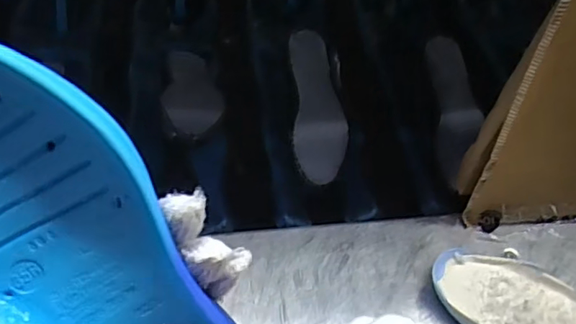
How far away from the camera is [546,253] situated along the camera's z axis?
24.72 inches

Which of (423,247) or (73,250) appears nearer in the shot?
(73,250)

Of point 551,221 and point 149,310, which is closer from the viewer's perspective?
point 149,310

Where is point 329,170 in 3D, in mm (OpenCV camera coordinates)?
(56, 11, 737)

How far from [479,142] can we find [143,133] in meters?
0.44

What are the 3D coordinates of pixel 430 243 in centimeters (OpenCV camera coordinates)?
(16.4, 9.3, 62.3)

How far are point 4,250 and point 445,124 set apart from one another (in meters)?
0.64

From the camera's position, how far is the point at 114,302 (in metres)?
0.24

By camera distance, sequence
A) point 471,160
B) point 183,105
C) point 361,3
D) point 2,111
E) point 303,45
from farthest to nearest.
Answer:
point 361,3
point 303,45
point 183,105
point 471,160
point 2,111

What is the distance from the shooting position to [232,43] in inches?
39.74

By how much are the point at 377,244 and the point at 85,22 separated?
0.65 m

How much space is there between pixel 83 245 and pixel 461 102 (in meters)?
0.65

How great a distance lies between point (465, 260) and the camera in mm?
590

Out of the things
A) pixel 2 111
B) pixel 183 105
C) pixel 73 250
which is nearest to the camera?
pixel 2 111

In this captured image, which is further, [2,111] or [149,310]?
[149,310]

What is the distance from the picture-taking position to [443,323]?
56.0cm

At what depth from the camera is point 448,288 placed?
0.57 m

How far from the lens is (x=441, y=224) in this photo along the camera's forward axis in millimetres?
642

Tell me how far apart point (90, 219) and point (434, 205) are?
0.57m

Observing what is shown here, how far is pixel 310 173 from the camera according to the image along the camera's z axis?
2.410 ft

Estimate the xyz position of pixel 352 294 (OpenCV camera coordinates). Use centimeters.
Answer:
(6.8, 14.1, 57.6)

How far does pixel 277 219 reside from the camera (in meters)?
0.69

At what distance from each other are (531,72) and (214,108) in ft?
1.22
